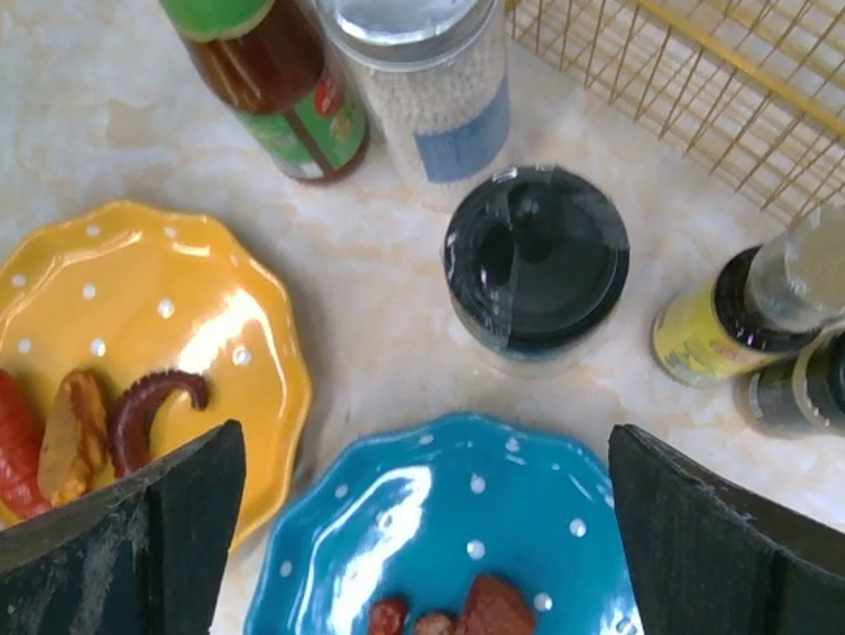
> Which way must you shift to be aligned with the blue plate seen at (468, 495): left or right? Use a full sentence.
To reach the blue plate seen at (468, 495), the hand has to go right.
> What's the depth of the yellow plate seen at (128, 292) in this frame? Use a full sentence.
In this image, the depth of the yellow plate seen at (128, 292) is roughly 0.347 m.
> Along the approach direction, how far must the gripper still advance to reach the blue plate seen at (468, 495)? Use a full sentence.
To be level with the blue plate seen at (468, 495), the gripper must still advance 0.068 m.
> From the wrist camera view, how far is the sauce bottle seen at (234, 3) from the fingertips? Use a full sentence.
From the end effector fingertips to the sauce bottle seen at (234, 3) it is 0.160 m.
